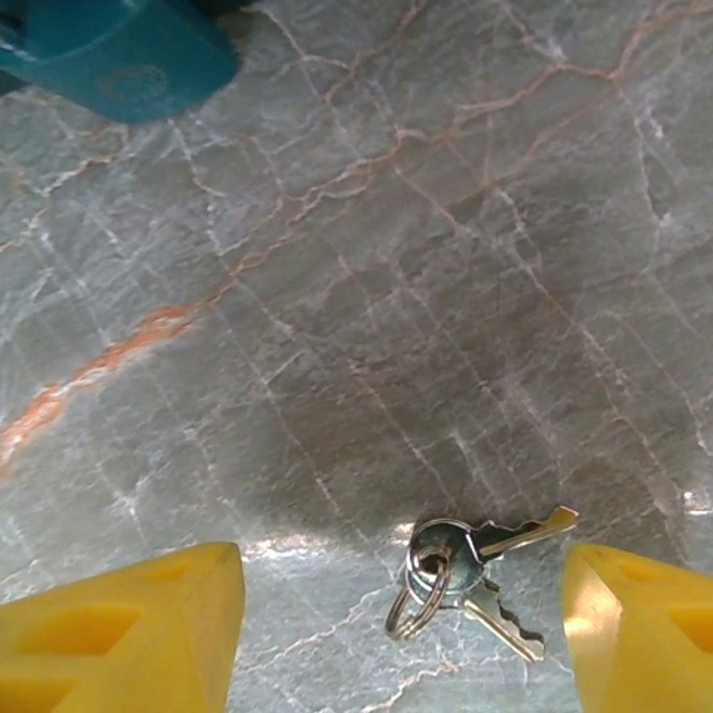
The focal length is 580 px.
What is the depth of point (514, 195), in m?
0.092
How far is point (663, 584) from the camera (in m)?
0.075
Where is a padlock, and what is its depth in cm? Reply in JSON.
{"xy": [135, 60], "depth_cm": 8.1}
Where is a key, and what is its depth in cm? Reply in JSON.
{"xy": [492, 541], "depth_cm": 10.3}
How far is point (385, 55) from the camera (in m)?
0.092
